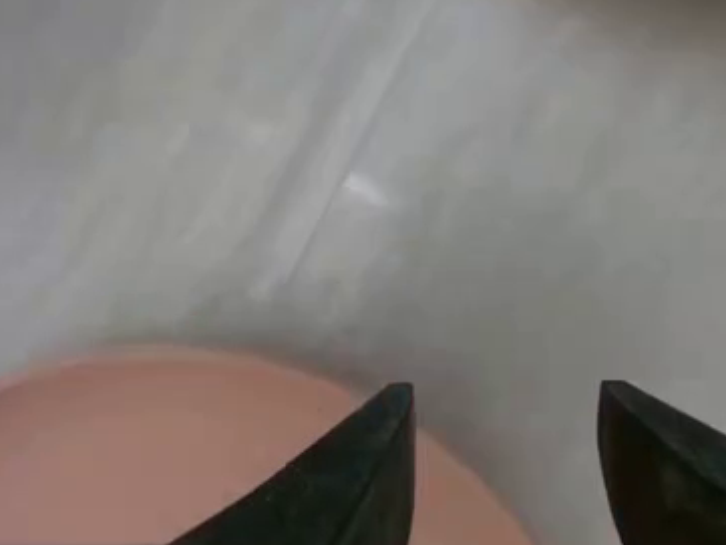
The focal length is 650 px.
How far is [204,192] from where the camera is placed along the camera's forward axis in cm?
19.1

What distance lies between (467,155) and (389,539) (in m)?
0.13

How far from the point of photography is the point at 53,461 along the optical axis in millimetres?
199

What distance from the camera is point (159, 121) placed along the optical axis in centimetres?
19.2

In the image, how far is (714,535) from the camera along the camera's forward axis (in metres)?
0.06

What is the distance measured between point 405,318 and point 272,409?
0.05 meters

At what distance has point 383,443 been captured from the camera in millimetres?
77

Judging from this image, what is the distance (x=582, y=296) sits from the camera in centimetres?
17.8

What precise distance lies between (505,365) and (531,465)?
31 millimetres

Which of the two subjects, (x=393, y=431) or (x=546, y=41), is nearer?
(x=393, y=431)

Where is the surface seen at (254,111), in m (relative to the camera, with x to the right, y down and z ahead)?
(-0.029, -0.045, 0.188)

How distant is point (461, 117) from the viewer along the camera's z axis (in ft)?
0.59

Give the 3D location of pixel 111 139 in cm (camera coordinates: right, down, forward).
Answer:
(-6.9, -3.7, 19.4)

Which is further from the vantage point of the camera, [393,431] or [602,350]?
[602,350]

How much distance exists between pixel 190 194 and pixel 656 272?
13.3cm

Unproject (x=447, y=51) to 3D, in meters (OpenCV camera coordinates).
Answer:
(0.024, -0.061, 0.181)

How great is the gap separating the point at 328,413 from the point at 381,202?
0.06 metres

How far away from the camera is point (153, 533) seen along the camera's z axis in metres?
0.20

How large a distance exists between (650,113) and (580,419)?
89 millimetres

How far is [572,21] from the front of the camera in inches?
6.93

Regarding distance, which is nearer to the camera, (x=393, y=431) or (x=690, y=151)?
(x=393, y=431)
